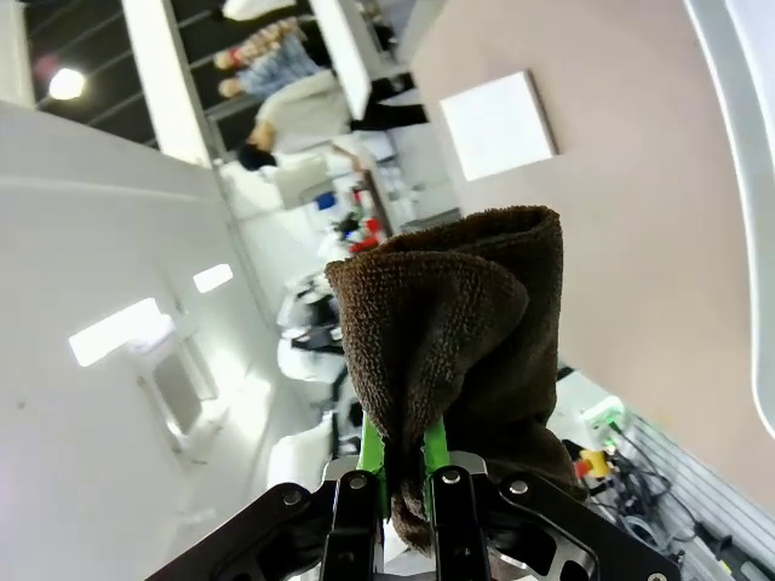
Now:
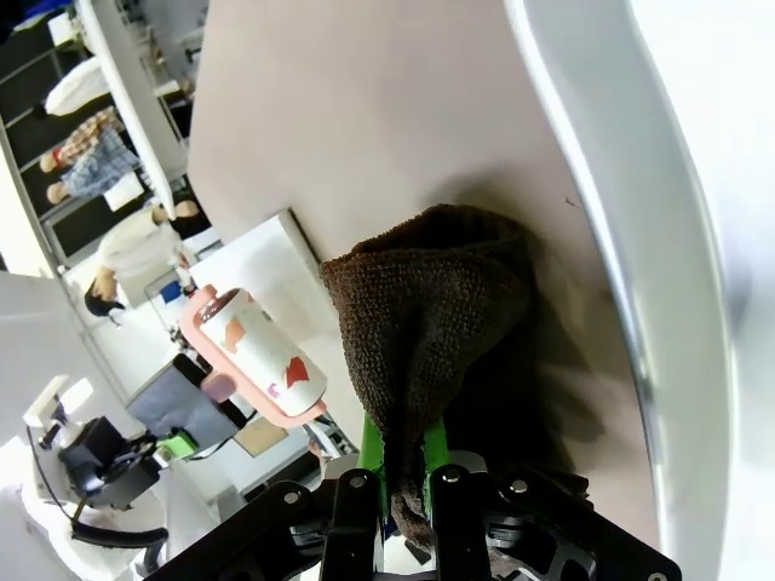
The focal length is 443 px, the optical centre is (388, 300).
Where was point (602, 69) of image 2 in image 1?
out of view
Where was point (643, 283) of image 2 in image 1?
[721, 57]
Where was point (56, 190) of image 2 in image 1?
[230, 85]
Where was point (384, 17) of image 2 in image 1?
out of view
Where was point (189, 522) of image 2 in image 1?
[289, 416]
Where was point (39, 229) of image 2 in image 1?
[202, 120]
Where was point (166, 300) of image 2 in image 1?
[319, 208]
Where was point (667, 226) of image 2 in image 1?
[730, 41]
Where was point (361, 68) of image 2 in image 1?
out of view
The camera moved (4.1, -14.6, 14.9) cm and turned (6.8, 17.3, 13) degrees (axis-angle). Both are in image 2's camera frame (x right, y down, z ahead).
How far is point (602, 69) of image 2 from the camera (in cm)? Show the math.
In image 1: out of view, so can't triangulate
Depth by eye ≈ 7.4 cm
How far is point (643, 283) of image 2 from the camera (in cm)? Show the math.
In image 1: (721, 57)
Lens distortion: too large to triangulate
Depth by eye ≈ 8.7 cm
